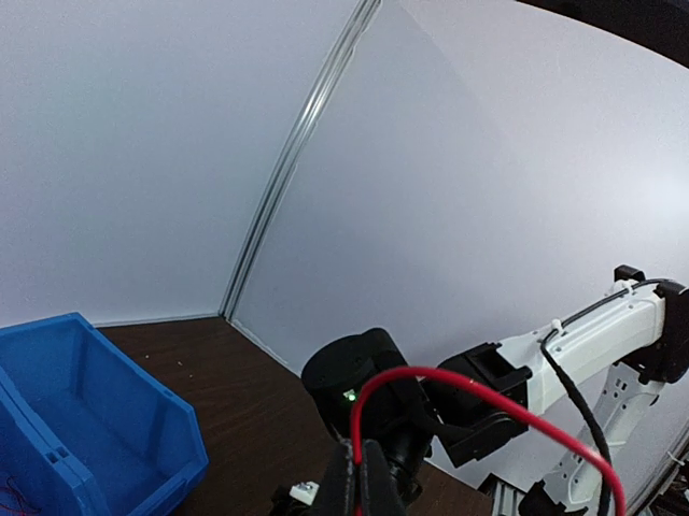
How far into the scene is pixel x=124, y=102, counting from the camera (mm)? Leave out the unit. 430
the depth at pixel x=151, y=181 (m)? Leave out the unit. 0.540
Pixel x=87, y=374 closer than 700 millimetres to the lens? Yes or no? Yes
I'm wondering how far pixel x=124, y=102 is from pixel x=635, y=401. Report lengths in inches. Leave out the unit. 30.5
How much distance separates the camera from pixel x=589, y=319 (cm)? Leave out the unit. 27.5
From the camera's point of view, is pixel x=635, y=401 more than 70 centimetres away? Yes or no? No
